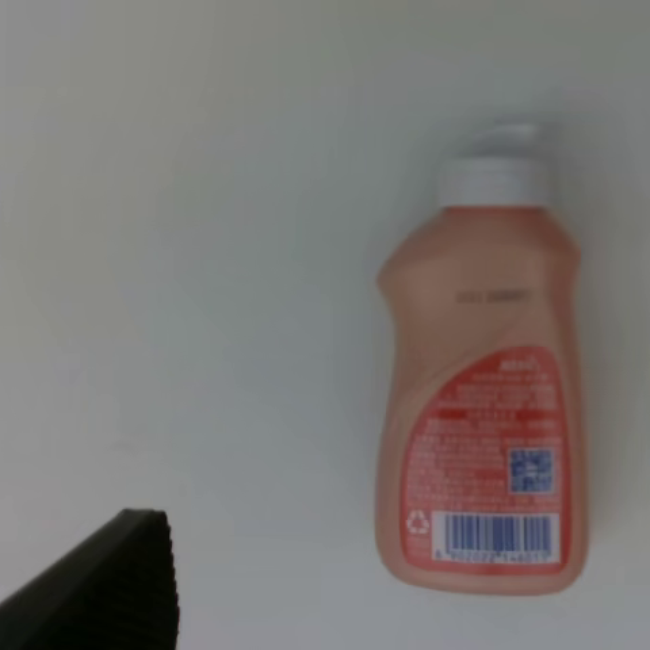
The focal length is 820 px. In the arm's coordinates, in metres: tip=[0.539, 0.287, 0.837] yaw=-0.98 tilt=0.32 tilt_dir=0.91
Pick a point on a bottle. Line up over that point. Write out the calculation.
Bottle: pixel (484, 500)
Going straight down, the gripper lands at: (460, 414)
Error right in the image: about 0.006 m
Error up in the image: about -0.021 m
Image right, in the arm's axes = (cos(yaw), sin(yaw)) = (cos(-0.98), sin(-0.98)) = (0.557, -0.830)
Image up, in the arm's axes = (-sin(yaw), cos(yaw)) = (0.830, 0.557)
Move = error right * image right + error up * image up = 0.006 * (0.557, -0.830) + (-0.021) * (0.830, 0.557) = (-0.014, -0.017) m
New position = tip + move = (0.539, 0.287) + (-0.014, -0.017) = (0.525, 0.270) m
Length of the move = sqrt((-0.014)^2 + (-0.017)^2) = 0.022 m
Lined up to begin with (within 0.02 m)? 0.022 >= 0.02, so no
